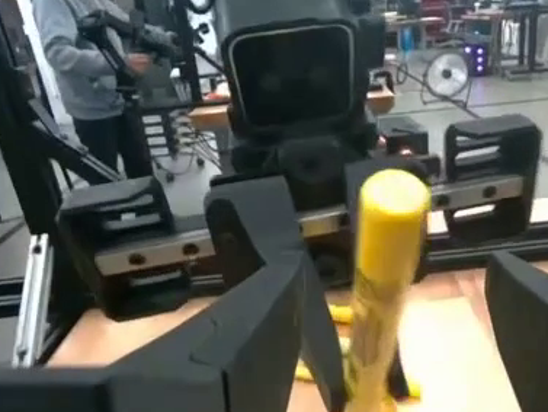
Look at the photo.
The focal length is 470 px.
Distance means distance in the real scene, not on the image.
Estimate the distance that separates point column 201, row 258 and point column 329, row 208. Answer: 5.9 cm
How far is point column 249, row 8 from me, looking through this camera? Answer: 18.8 cm
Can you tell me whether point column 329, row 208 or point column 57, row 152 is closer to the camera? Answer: point column 329, row 208
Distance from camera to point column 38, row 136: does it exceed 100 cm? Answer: nope
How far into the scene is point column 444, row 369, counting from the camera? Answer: 45.6 cm
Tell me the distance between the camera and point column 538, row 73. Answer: 441.0 cm
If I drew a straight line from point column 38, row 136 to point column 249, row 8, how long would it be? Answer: 47.3 cm
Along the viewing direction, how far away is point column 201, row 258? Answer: 21.0 cm
